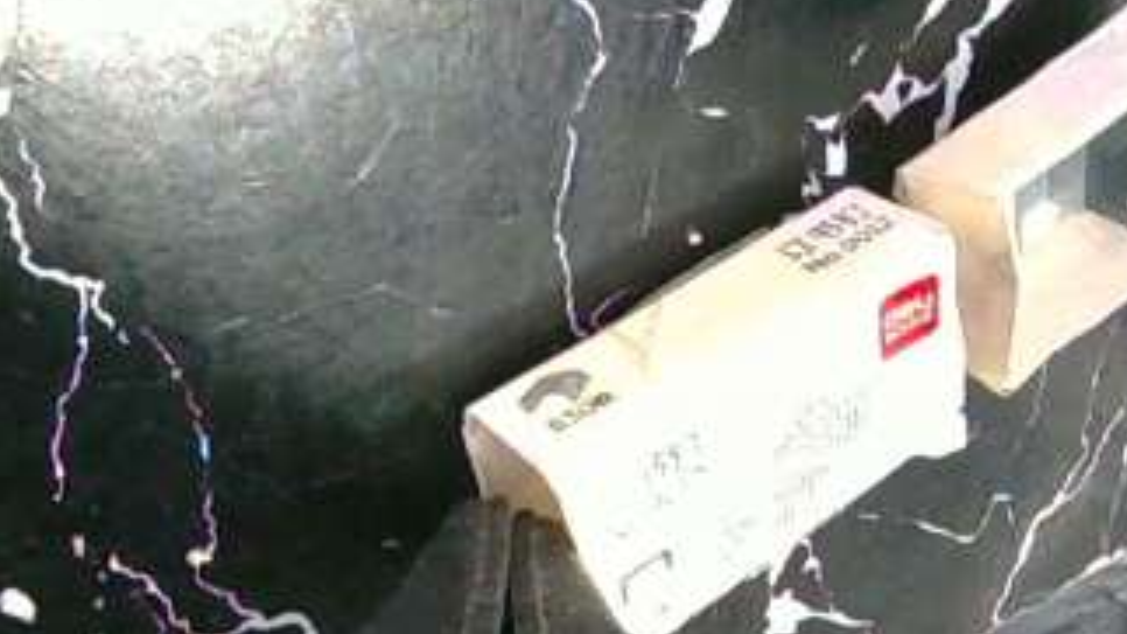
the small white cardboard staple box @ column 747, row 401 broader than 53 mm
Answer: no
